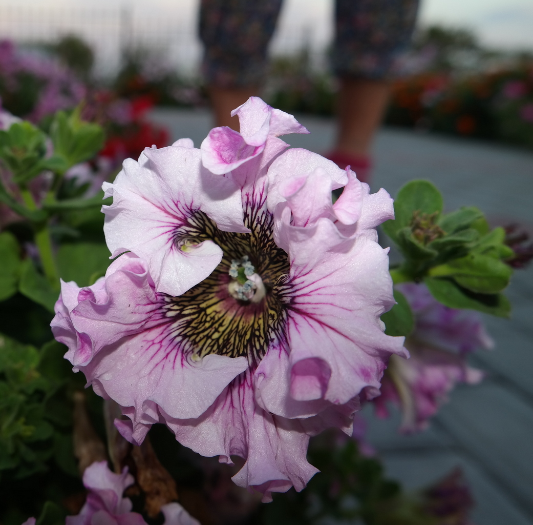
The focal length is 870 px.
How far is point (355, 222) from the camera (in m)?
0.216
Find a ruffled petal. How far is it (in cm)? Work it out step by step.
Pixel: (337, 313)
Edge pixels: (328, 220), (343, 403)
Size in pixels = sqrt((343 - 328)^2 + (403 - 220)^2) = 184 px
Real size ≈ 4.5 cm
Distance from the camera = focal length * real size / size in pixels = 870 * 4.5 / 184 = 21.3 cm
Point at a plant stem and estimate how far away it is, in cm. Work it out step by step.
Pixel: (42, 243)
Edge pixels: (25, 187), (57, 289)
Size in pixels = sqrt((57 - 25)^2 + (289 - 187)^2) = 107 px
Real size ≈ 3.7 cm
Distance from the camera = focal length * real size / size in pixels = 870 * 3.7 / 107 = 30.1 cm
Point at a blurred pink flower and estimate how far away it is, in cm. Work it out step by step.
Pixel: (430, 358)
Edge pixels: (402, 431), (452, 308)
Size in pixels = sqrt((452 - 402)^2 + (431 - 308)^2) = 133 px
Real size ≈ 5.3 cm
Distance from the camera = focal length * real size / size in pixels = 870 * 5.3 / 133 = 34.7 cm
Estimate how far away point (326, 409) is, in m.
0.223
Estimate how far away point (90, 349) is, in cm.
22.0
